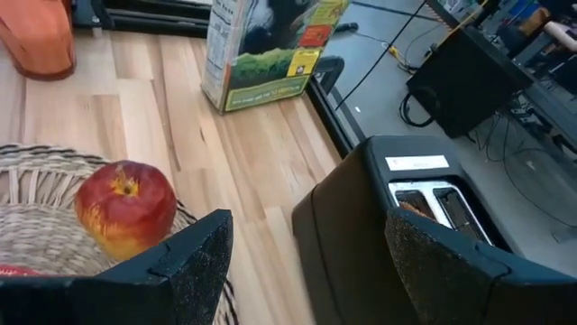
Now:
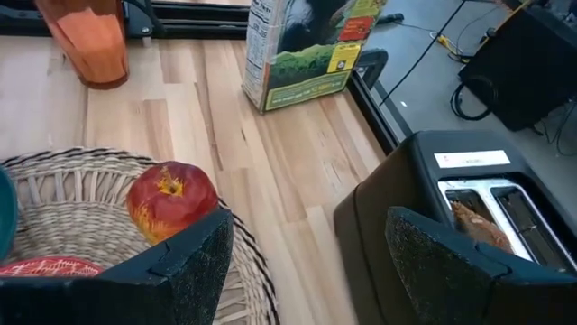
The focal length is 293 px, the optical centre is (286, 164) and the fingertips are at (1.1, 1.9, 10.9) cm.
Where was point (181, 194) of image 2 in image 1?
[137, 195]
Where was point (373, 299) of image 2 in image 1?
[331, 299]
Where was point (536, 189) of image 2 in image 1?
[470, 190]
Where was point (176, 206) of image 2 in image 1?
[131, 207]
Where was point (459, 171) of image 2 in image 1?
[406, 174]
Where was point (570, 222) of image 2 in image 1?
[495, 220]
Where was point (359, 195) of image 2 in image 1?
[316, 196]
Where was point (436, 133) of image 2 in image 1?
[388, 138]
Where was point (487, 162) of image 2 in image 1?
[430, 166]
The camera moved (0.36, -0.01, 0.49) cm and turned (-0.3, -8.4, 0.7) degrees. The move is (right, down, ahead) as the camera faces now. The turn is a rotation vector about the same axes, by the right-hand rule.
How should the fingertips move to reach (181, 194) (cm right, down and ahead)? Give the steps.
In image 1: (137, 195)
Lens distortion: small
Without the rotation = (137, 195) rotated by (0.3, 8.4, -0.7) degrees = (188, 193)
Parallax in x = 188 - 181 = 7 px, too small to triangulate
Depth by eye: about 23.7 cm
Right of the camera = (x - centre x) * depth / focal length = (181 - 286) * 23.7 / 293 = -8.5 cm
Down from the camera = (y - centre y) * depth / focal length = (194 - 164) * 23.7 / 293 = 2.4 cm
Offset = (right, down, depth) - fingertips = (-8.5, 2.4, 23.7) - (1.1, 1.9, 10.9) = (-9.6, 0.5, 12.8) cm
Would closing now pinch that exact spot? no
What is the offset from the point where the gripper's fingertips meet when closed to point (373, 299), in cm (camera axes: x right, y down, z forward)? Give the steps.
In image 1: (331, 299)
Lens distortion: small
Without the rotation = (331, 299) rotated by (0.3, 8.4, -0.7) degrees = (378, 301)
Parallax in x = 378 - 373 = 5 px, too small to triangulate
Depth by eye: about 27.4 cm
Right of the camera = (x - centre x) * depth / focal length = (373 - 286) * 27.4 / 293 = 8.1 cm
Down from the camera = (y - centre y) * depth / focal length = (299 - 164) * 27.4 / 293 = 12.6 cm
Offset = (right, down, depth) - fingertips = (8.1, 12.6, 27.4) - (1.1, 1.9, 10.9) = (7.0, 10.7, 16.5) cm
Would closing now pinch that exact spot? no
